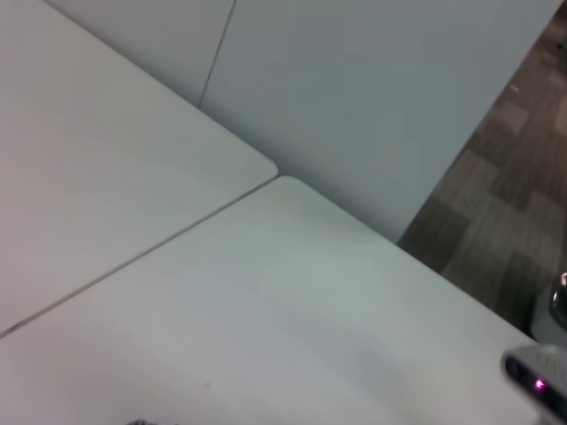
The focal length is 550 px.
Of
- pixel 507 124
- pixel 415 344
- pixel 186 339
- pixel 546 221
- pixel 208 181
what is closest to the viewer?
pixel 186 339

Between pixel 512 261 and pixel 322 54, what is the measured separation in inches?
77.31

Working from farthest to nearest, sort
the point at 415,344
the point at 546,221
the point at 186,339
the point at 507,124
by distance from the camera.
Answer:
the point at 507,124
the point at 546,221
the point at 415,344
the point at 186,339

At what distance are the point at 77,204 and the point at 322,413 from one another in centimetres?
33.3

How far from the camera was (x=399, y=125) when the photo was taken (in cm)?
74.3

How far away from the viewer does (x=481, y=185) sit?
2921mm

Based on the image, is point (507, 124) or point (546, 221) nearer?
point (546, 221)

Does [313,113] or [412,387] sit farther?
[313,113]

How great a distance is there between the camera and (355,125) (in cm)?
77.2

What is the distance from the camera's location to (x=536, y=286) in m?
2.332

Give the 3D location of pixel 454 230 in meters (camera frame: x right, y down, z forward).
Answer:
(0.750, 0.078, 2.441)

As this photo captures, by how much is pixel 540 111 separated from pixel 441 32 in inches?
170.36

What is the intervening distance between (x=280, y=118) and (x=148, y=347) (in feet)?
1.434

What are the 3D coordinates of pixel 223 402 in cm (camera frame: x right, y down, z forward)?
(-5.2, 16.3, 47.4)

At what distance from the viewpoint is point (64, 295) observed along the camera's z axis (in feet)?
1.640

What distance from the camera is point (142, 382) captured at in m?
0.461

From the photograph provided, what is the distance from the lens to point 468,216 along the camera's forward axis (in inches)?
102.01

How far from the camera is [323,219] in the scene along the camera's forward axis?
0.766 metres

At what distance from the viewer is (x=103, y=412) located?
0.428 meters

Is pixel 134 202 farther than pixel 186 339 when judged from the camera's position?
Yes

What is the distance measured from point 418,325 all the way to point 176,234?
30.5cm

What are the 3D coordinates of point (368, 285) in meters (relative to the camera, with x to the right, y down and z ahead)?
(0.105, 0.091, 0.688)

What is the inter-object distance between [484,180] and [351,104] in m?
2.453
